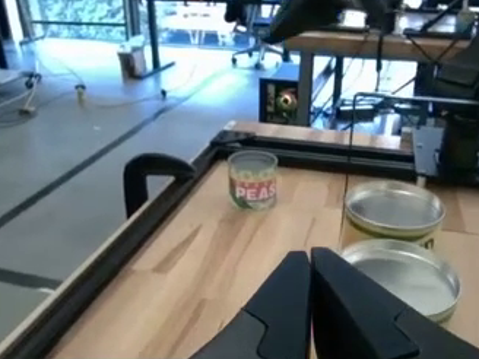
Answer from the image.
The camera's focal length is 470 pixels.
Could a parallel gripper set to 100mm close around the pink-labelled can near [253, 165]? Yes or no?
yes
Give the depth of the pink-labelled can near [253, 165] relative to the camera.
0.607m
